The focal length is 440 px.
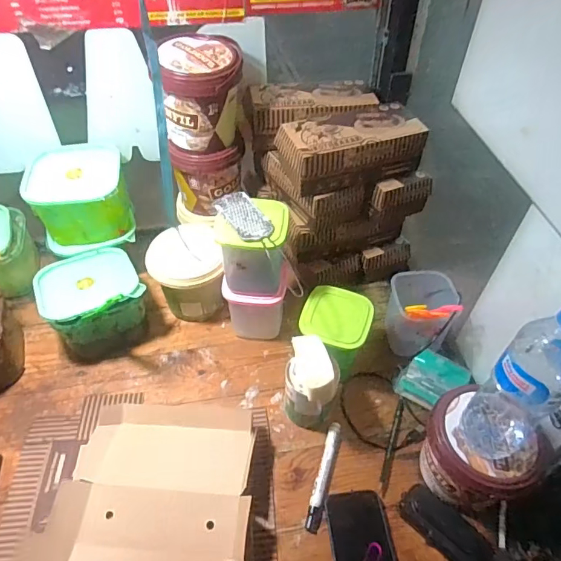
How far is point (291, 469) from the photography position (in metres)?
0.631

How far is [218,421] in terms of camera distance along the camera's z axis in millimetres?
673

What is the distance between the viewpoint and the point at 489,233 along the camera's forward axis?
0.612m

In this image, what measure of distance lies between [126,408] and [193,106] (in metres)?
0.465

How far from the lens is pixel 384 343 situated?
753 mm

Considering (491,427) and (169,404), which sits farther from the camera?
(169,404)

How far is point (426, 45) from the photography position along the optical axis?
0.706 m

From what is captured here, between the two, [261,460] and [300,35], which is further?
[300,35]

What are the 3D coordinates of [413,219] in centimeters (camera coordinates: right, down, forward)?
(25.2, -11.5, 84.1)

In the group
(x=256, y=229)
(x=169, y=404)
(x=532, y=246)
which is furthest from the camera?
(x=169, y=404)

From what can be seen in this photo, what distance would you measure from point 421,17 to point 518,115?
0.290m

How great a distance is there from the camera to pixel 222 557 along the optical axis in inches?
20.97

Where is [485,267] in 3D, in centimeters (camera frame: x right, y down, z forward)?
(29.5, -1.9, 63.7)

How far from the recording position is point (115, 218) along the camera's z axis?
0.759 m

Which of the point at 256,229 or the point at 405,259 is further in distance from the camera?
the point at 405,259

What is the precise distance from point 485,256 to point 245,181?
457 mm

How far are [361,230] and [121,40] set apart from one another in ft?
1.608

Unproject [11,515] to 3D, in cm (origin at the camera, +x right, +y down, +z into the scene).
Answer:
(-35.7, 31.3, 58.9)

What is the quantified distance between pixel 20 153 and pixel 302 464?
70.7cm

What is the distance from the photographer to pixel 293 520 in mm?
583

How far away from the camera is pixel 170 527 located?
0.569m

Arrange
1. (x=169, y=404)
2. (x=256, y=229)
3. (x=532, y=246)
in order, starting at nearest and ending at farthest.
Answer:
1. (x=532, y=246)
2. (x=256, y=229)
3. (x=169, y=404)

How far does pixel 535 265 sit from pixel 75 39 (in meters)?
0.719
